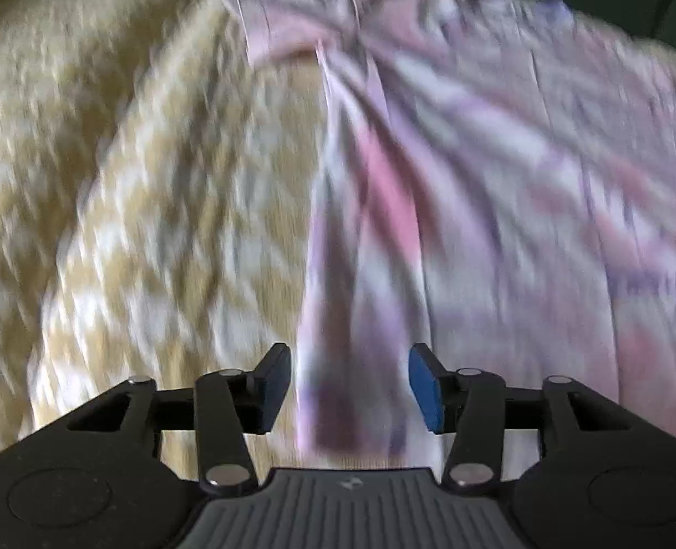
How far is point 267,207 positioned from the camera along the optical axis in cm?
23.0

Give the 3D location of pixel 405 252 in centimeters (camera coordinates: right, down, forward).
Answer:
(3.6, -1.2, 22.1)

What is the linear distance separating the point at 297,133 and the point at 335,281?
110 millimetres

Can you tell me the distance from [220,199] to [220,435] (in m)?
0.179

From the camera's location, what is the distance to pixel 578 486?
0.052 metres

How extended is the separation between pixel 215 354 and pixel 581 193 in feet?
0.848

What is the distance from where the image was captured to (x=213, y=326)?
195 millimetres

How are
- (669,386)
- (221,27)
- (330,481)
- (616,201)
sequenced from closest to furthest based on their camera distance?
(330,481) → (669,386) → (616,201) → (221,27)

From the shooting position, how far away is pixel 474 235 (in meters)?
0.232

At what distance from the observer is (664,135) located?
12.02 inches

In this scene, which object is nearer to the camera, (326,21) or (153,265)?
(153,265)

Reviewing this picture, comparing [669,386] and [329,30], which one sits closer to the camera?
[669,386]

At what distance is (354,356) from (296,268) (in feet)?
0.179

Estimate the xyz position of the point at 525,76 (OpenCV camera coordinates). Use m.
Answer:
(0.167, -0.176, 0.314)

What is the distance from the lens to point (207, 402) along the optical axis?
0.087 metres

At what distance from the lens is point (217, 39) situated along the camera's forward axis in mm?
306

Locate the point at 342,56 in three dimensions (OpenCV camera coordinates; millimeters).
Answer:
(3, -173, 299)

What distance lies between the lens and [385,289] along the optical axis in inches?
8.29

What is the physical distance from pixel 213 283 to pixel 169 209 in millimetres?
56

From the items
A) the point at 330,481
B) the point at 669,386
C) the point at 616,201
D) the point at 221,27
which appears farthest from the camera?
the point at 221,27

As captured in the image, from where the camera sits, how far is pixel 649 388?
0.626 ft

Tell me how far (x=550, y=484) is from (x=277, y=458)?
0.138 metres
